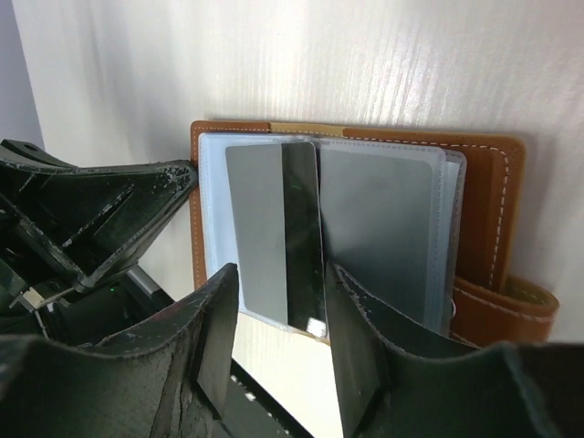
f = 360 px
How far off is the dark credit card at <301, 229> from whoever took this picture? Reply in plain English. The depth is 0.153 m.
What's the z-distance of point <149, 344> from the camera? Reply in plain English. Approximately 0.071 m.
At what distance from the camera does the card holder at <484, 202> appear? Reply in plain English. I'd estimate 0.108 m.
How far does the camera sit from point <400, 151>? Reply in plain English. 0.116 m or so.
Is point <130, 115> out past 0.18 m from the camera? yes
